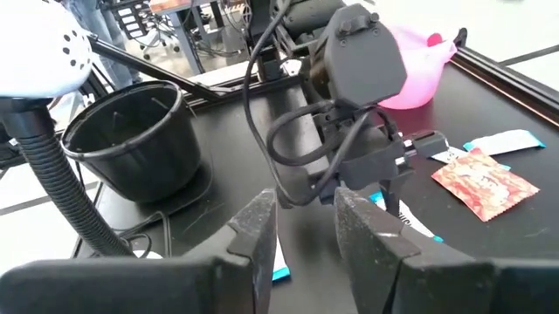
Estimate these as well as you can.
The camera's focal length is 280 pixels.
Which direction, left or right, aligns the end effector with the red packet at [486, 186]? Answer: right
Which direction, left or right, aligns the end effector with the pink cup at [428, 52]? Answer: right
how far forward must the claw go to be level with the pink cup at [428, 52] Answer: around 342 millimeters
